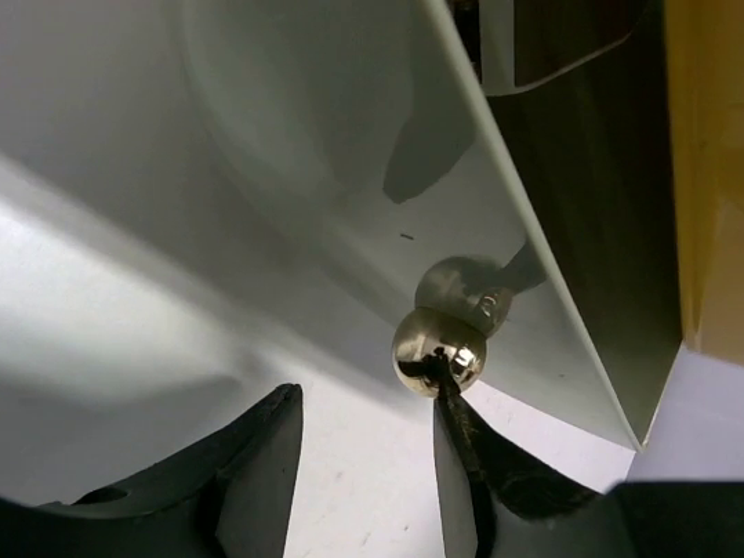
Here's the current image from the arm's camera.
> What would you say the width of the round metal knob at column 431, row 339 is?
roughly 2.3 cm
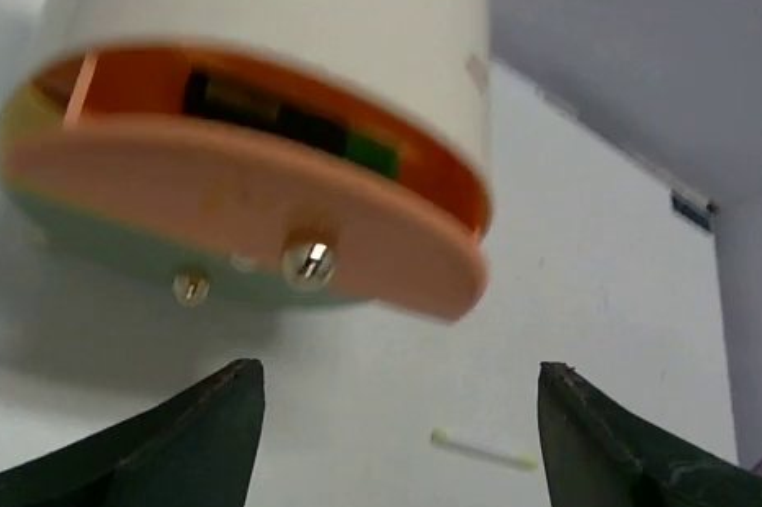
> What would you say the width of the metal knob at column 308, row 264 is?
roughly 2.1 cm
